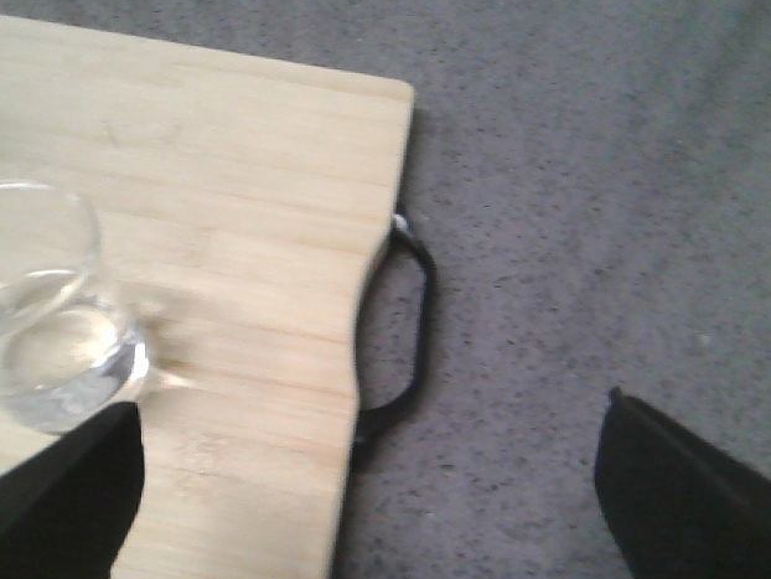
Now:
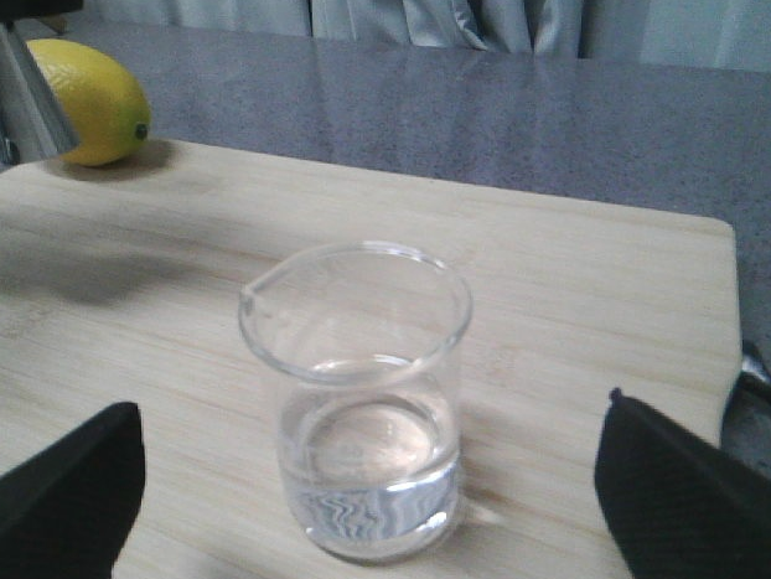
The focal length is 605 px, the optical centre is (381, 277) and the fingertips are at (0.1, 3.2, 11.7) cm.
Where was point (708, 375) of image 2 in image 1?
[362, 238]
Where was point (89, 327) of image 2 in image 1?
out of view
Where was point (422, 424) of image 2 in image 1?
[107, 317]
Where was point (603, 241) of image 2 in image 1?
[301, 109]
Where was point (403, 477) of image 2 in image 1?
[92, 366]
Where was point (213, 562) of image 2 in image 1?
out of view
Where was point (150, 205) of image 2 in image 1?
out of view
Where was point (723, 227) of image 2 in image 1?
[405, 89]
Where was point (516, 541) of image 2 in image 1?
[194, 395]
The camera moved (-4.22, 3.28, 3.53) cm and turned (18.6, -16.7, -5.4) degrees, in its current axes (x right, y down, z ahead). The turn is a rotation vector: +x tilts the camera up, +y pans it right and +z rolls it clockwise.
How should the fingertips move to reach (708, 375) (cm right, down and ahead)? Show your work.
Same point in image 1: (362, 238)
Lens distortion: small
With the camera's turn undone = (362, 238) rotated by (-18.6, 16.7, 5.4) degrees = (540, 449)
Disparity in x = 540 − 708 = -168 px
Pixels from centre = 540 − 381 = 159 px
Depth = (focal length × move right − pixels from centre × move ahead) ÷ disparity = (605 × (-4.22) − 159 × 3.53) ÷ (-168) = (-2553.1 − 561.27) ÷ (-168) = -3114.37 ÷ (-168) = 18.5 cm
Right of the camera = (x − centre x) × depth ÷ focal length = (708 − 381) × 18.5 ÷ 605 = 10.0 cm
Down from the camera = (y − centre y) × depth ÷ focal length = (375 − 277) × 18.5 ÷ 605 = 3.0 cm
Offset = (right, down, depth) − fingertips = (10.0, 3.0, 18.5) − (0.1, 3.2, 11.7) = (9.9, -0.2, 6.8) cm
Would closing now pinch that exact spot? no
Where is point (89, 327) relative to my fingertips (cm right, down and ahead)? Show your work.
Same point in image 1: out of view, so can't triangulate
Depth by eye ≈ 22.5 cm
Right of the camera ≈ -10.7 cm
Down from the camera ≈ 1.9 cm
Offset = (right, down, depth) − fingertips = (-10.7, 1.9, 22.5) − (0.1, 3.2, 11.7) = (-10.8, -1.3, 10.8) cm
Would closing now pinch that exact spot? no
